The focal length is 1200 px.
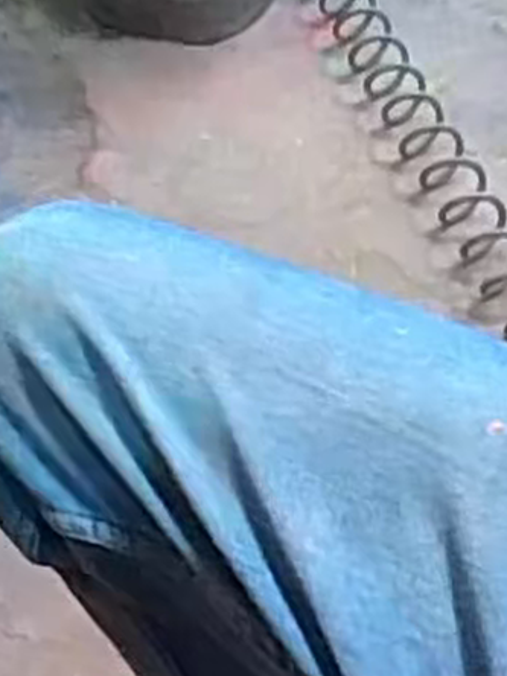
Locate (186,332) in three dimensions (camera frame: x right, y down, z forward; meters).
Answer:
(-0.022, -0.001, 0.390)

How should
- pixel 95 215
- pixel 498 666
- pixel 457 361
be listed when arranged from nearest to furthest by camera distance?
pixel 498 666 < pixel 457 361 < pixel 95 215

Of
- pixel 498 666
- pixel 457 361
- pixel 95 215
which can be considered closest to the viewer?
pixel 498 666

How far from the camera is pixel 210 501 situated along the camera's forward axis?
37.7 cm

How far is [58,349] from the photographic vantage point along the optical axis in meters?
0.39

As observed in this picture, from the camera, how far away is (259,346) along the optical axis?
386mm

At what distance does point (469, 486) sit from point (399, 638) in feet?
0.17

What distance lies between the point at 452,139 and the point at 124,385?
3.239 ft

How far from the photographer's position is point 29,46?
1.49m

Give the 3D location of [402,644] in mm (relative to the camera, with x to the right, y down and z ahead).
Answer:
(45, 92, 358)

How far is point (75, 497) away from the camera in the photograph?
0.40 metres

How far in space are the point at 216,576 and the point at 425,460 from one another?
0.247 feet

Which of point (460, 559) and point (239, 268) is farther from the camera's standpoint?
point (239, 268)

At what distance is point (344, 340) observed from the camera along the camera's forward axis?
15.34 inches

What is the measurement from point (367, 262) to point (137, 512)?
902 mm

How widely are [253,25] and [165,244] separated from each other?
3.667ft

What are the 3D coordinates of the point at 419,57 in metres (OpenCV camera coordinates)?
(0.182, -0.311, 1.397)

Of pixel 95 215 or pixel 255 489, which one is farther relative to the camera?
pixel 95 215

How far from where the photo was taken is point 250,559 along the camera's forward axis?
1.219 ft

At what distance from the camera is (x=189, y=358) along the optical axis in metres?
0.39

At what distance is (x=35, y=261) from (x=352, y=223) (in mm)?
912

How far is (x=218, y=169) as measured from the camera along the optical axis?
1.34 metres

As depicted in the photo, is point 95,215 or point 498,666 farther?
point 95,215
